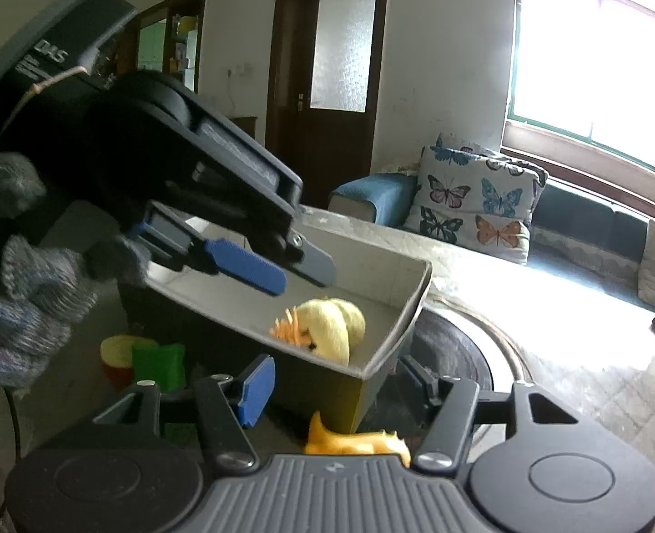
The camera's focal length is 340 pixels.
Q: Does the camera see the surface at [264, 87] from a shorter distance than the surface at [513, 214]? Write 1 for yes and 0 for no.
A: 0
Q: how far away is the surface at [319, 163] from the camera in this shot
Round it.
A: The surface at [319, 163] sits about 2.4 m away.
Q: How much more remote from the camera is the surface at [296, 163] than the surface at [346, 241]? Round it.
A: About 2.2 m further away.
